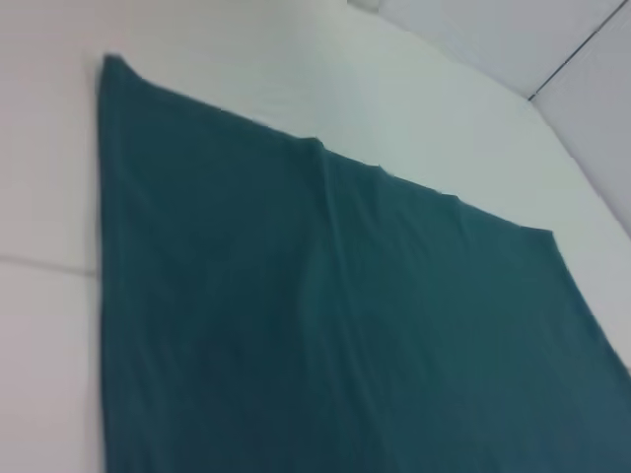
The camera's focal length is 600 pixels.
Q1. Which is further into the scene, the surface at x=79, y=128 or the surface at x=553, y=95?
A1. The surface at x=553, y=95.

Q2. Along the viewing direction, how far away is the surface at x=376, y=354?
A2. Approx. 40.3cm.

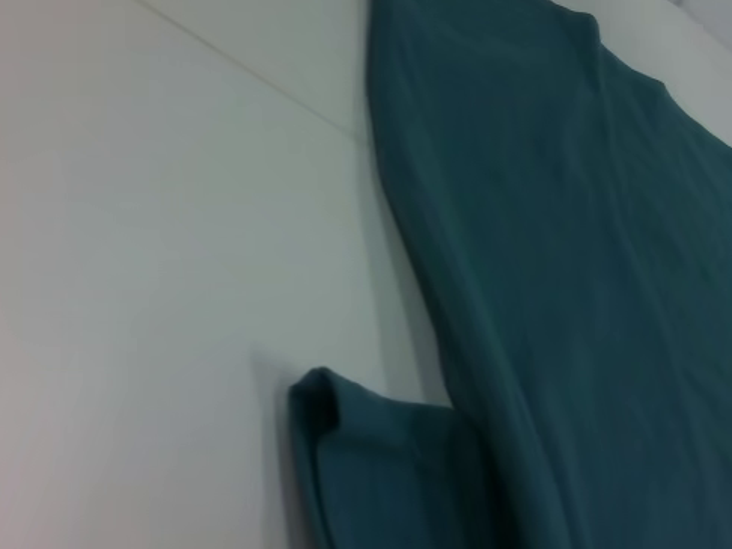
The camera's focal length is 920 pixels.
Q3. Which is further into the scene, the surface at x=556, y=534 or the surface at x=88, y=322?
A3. The surface at x=556, y=534.

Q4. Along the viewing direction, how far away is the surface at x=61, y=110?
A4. Approx. 25.2cm.

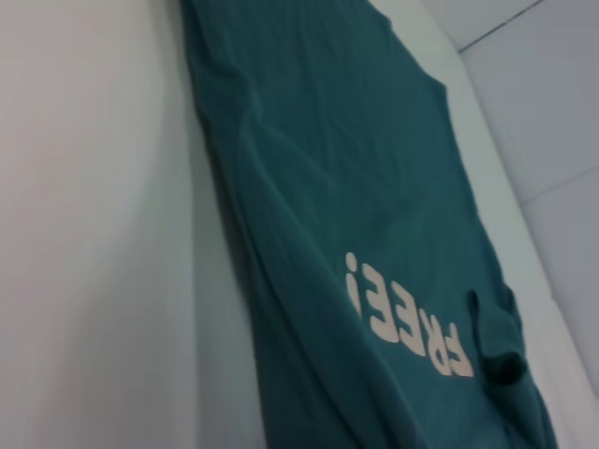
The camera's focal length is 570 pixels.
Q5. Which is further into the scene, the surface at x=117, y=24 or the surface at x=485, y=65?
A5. The surface at x=485, y=65.

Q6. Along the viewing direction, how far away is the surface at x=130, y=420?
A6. Approx. 20.3cm.

